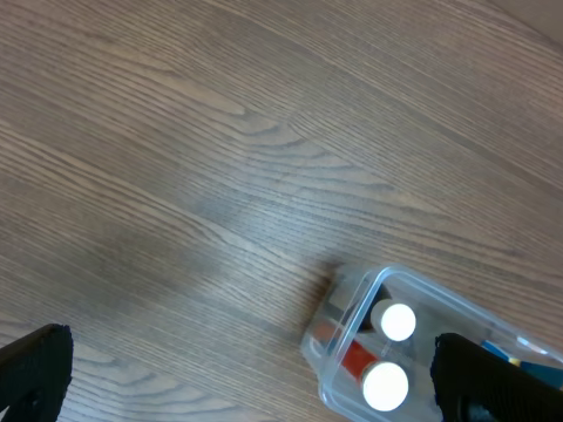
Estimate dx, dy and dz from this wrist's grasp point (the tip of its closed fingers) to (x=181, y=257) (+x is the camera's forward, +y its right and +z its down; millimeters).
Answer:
(282, -93, 13)

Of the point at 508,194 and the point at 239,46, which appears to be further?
the point at 508,194

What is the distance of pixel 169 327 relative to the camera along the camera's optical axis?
373 millimetres

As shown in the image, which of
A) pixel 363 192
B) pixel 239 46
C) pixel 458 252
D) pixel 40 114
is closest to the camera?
pixel 40 114

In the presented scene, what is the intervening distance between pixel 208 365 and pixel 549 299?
1.374ft

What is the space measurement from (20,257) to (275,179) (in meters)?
0.259

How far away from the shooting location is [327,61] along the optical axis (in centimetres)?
42.0

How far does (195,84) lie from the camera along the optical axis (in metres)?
0.383

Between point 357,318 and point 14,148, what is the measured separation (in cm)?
34.7

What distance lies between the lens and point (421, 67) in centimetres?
44.8

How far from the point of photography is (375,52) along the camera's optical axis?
1.424 feet

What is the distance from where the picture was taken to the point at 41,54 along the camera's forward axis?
347mm

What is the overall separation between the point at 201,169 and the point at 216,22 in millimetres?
153

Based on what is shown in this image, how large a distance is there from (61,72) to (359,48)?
0.312 m

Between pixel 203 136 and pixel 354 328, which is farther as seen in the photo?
pixel 203 136

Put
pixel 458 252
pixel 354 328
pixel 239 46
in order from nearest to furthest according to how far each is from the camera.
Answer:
pixel 354 328, pixel 239 46, pixel 458 252

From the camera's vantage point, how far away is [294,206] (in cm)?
40.8

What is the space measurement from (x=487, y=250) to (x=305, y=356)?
0.251 m

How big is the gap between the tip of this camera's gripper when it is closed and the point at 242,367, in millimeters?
325

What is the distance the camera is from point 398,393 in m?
0.281

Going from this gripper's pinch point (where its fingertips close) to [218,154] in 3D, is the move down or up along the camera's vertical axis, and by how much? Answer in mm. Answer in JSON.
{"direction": "up", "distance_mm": 92}

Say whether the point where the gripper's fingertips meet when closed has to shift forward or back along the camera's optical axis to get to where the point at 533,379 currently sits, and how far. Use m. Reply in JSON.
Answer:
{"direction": "back", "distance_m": 0.023}

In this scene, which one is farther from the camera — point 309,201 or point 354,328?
point 309,201

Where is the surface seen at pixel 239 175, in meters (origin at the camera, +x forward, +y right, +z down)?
(0.393, -0.044, -0.037)

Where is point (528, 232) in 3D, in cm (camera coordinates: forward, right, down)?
(48.2, 29.8, 2.6)

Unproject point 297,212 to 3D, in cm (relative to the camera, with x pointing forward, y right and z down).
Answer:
(40.8, 1.6, 0.2)

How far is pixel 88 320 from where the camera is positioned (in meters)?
0.354
